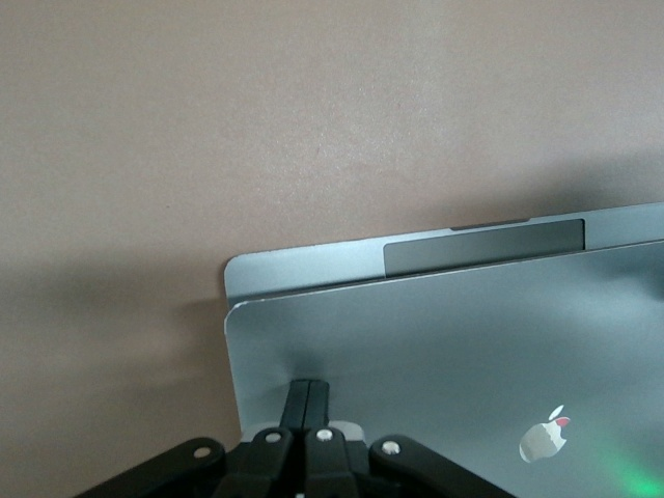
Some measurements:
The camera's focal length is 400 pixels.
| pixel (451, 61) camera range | 22.4 centimetres |
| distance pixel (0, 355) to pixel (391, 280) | 18.4 centimetres |
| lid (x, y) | (457, 383) |
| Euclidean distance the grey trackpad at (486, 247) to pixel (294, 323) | 12.4 centimetres |
